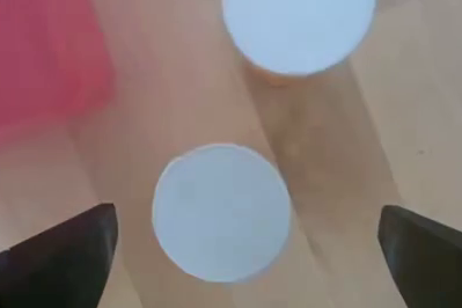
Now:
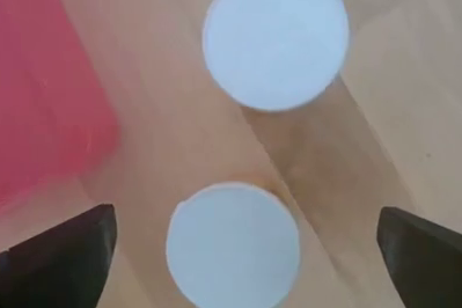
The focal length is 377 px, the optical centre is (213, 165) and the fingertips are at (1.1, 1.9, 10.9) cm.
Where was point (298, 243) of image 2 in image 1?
[289, 219]
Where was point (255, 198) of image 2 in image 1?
[254, 162]
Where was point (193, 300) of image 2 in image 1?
[176, 256]
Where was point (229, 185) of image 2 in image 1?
[230, 146]
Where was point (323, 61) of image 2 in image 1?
[346, 32]
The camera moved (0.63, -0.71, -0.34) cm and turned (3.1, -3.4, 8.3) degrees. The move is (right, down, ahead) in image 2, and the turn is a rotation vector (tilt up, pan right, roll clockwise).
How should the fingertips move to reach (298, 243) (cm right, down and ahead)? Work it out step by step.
Match in image 1: (289, 219)
Lens distortion: small
Corrected for the turn = (289, 219) rotated by (-3.1, 3.4, -8.3) degrees = (322, 227)
Shift in x = 322 - 298 = 24 px
Pixels from centre = 322 - 213 = 109 px
Depth = (focal length * move right - pixels from centre * move ahead) / shift = (377 * 0.63 - 109 * (-0.34)) / 24 = (237.51 - (-37.06)) / 24 = 274.57 / 24 = 11.4 cm
Right of the camera = (x - centre x) * depth / focal length = (298 - 213) * 11.4 / 377 = 2.6 cm
Down from the camera = (y - centre y) * depth / focal length = (243 - 165) * 11.4 / 377 = 2.4 cm
From the fingertips = (right, down, depth) - fingertips = (2.6, 2.4, 11.4) - (1.1, 1.9, 10.9) = (1.5, 0.5, 0.5) cm
Would the fingertips close on that exact spot? yes
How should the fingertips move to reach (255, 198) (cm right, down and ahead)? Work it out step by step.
Match in image 1: (254, 162)
Lens distortion: small
Corrected for the turn = (254, 162) rotated by (-3.1, 3.4, -8.3) degrees = (277, 175)
Shift in y = 175 - 198 = -23 px
Pixels from centre = 175 - 165 = 10 px
Depth = (focal length * move down - pixels from centre * move ahead) / shift = (377 * (-0.71) - 10 * (-0.34)) / (-23) = (-267.67 - (-3.4)) / (-23) = -264.27 / (-23) = 11.5 cm
Right of the camera = (x - centre x) * depth / focal length = (255 - 213) * 11.5 / 377 = 1.3 cm
Down from the camera = (y - centre y) * depth / focal length = (198 - 165) * 11.5 / 377 = 1.0 cm
From the fingertips = (right, down, depth) - fingertips = (1.3, 1.0, 11.5) - (1.1, 1.9, 10.9) = (0.2, -0.9, 0.6) cm
Would the fingertips close on that exact spot? maybe
